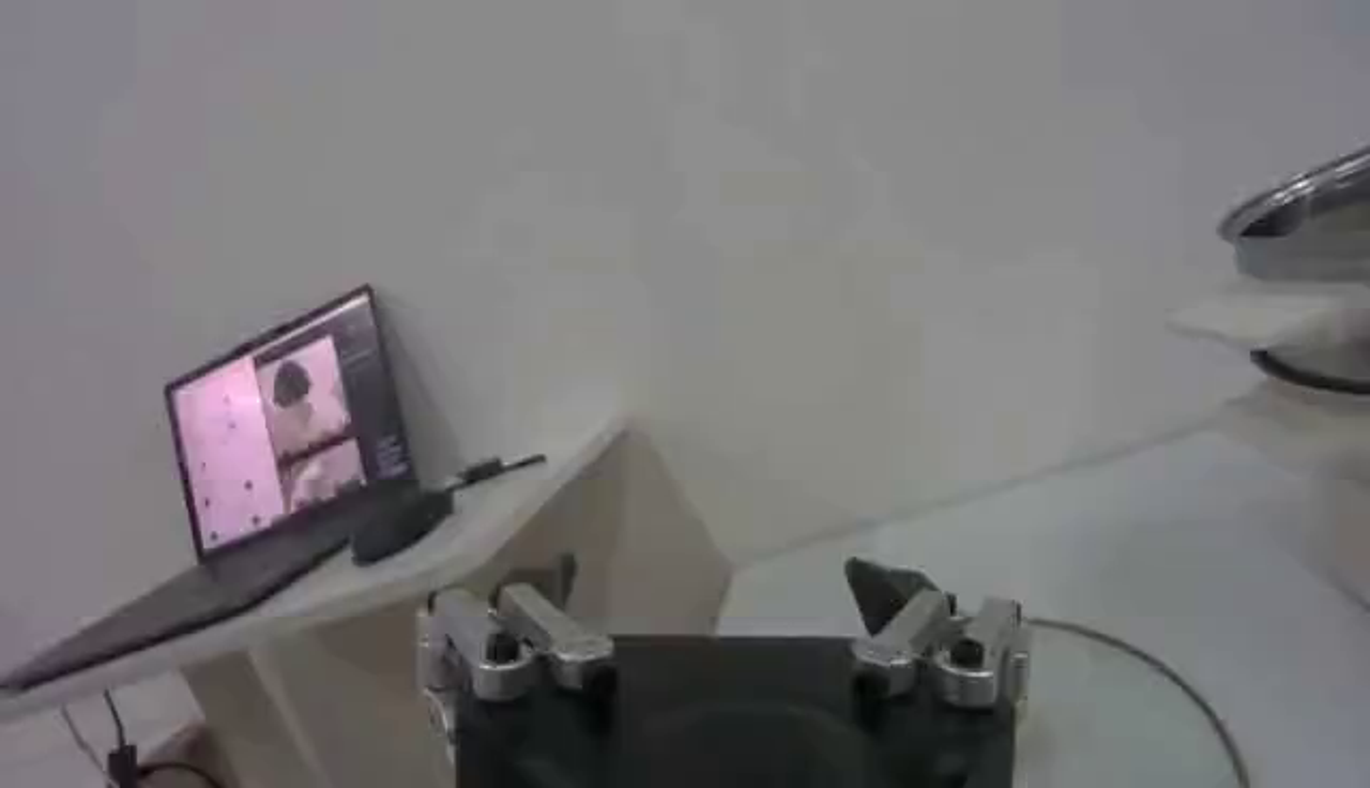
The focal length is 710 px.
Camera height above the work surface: 12.6 inches
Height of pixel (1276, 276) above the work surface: 8.0 inches
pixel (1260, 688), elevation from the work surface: 0.0 inches
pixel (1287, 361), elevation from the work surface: 6.1 inches
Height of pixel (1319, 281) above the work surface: 8.0 inches
